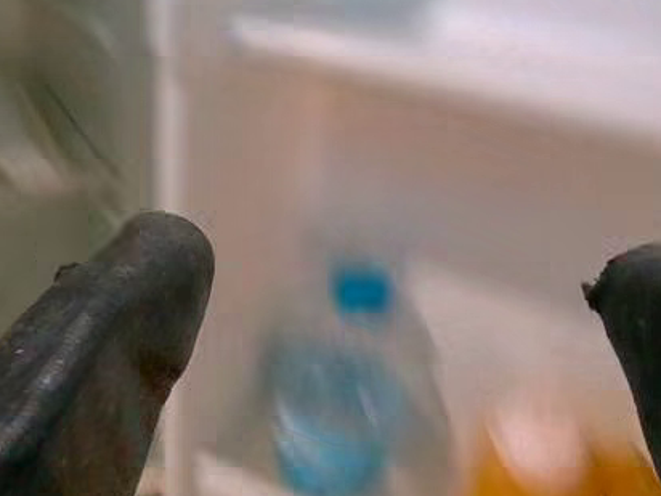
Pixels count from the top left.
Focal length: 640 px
[request] Planning a pinch grasp on the bright blue cap: how wide is it in cm? Tell me briefly.
[reply] That'd be about 2.7 cm.
[request] How far off is the bright blue cap at x=361, y=284 from the bottle at x=356, y=411 in cm? Tell me briefly.
[reply] roughly 6.0 cm
[request] Estimate the distance between the camera and the bottle at x=356, y=411. Answer in cm. Tell me briefly.
[reply] The camera is 29.3 cm from the bottle at x=356, y=411.
